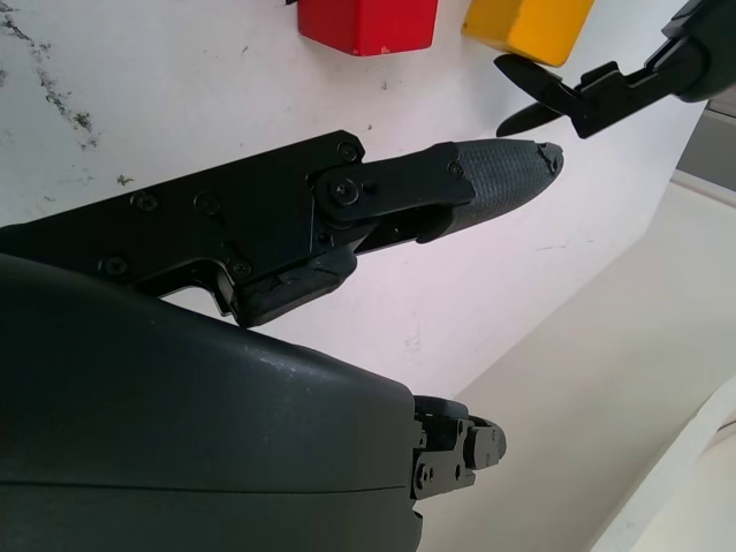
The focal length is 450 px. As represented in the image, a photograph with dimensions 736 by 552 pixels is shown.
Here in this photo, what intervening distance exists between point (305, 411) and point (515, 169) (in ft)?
0.23

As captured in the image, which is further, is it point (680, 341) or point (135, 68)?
point (680, 341)

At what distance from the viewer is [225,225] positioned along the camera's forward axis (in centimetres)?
7.7

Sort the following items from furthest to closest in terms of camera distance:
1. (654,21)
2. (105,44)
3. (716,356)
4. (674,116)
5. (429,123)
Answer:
(716,356)
(674,116)
(654,21)
(429,123)
(105,44)

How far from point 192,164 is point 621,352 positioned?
0.80m

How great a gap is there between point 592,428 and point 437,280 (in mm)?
466

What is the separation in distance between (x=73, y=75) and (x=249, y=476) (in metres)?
0.18

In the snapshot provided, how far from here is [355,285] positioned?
36.5 cm

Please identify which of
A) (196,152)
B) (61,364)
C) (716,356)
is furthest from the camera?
(716,356)

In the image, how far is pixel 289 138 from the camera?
24.9cm

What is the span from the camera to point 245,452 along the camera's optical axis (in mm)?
65

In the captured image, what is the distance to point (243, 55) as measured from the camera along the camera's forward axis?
8.24 inches

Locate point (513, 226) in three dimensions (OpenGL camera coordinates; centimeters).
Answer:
(15.9, 5.4, -49.4)

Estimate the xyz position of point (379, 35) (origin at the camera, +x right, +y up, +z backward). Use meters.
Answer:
(0.005, 0.103, -0.192)

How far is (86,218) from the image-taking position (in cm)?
7.0

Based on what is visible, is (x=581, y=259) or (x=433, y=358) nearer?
(x=433, y=358)

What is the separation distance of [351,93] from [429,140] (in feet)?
0.27

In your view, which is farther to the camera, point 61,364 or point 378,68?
point 378,68

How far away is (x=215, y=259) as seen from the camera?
0.08 metres

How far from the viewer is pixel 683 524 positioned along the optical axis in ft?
2.22

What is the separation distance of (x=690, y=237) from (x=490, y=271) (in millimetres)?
691

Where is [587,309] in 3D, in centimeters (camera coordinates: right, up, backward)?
(40.6, -6.2, -82.4)

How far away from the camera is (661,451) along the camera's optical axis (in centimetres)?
70.9
